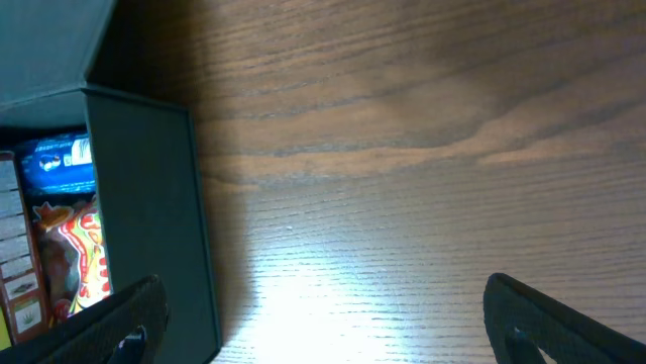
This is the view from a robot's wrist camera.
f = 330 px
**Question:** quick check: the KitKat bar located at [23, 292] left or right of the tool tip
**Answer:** For the KitKat bar located at [23, 292], it's left.

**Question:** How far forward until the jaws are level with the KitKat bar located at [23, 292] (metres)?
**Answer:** 0.099 metres along the approach axis.

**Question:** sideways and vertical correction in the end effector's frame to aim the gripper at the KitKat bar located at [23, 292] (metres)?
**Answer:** The gripper should go 0.205 metres left and 0.092 metres down.

